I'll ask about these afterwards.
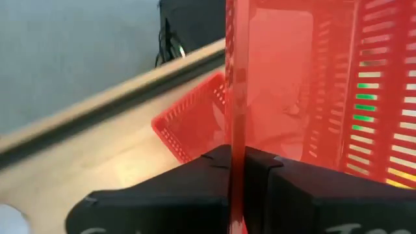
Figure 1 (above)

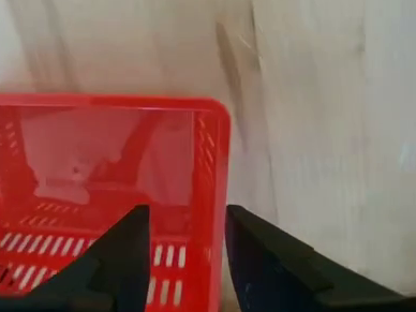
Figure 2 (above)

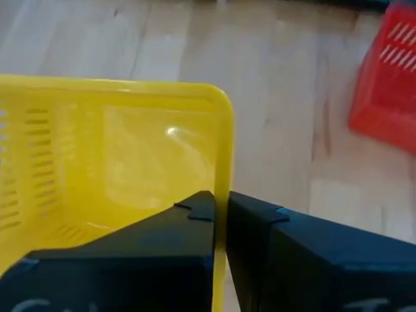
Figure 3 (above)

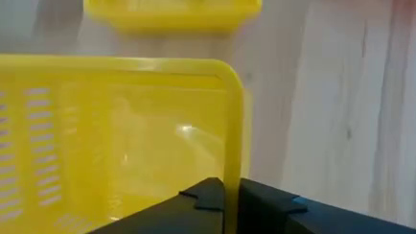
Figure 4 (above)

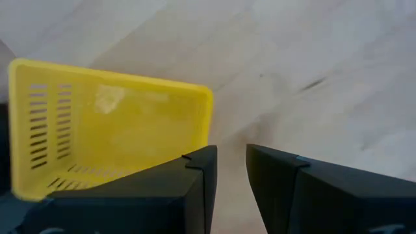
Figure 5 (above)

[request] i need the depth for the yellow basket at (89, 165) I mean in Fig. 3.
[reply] roughly 0.178 meters
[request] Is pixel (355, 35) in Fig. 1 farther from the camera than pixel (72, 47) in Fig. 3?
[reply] no
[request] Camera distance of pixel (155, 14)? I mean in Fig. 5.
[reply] roughly 0.200 meters
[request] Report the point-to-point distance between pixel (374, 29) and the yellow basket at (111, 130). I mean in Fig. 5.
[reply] roughly 0.281 meters
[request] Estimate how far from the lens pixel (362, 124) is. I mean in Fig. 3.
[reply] roughly 0.284 meters
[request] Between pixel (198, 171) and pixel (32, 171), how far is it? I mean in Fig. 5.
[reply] roughly 0.186 meters
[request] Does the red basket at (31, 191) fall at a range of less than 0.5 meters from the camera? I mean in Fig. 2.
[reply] yes
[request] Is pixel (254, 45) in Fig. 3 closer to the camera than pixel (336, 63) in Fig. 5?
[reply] no
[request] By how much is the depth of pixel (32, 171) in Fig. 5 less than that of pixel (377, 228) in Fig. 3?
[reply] 0.092 meters
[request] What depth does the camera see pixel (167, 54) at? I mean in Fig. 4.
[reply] roughly 0.337 meters
